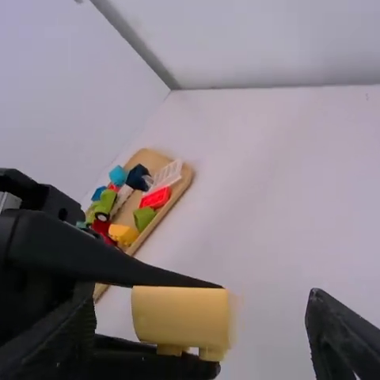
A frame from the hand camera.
Operator: Does a 0.02 meters opening suffice to grasp the single yellow block at (181, 313) across its width?
Robot: no
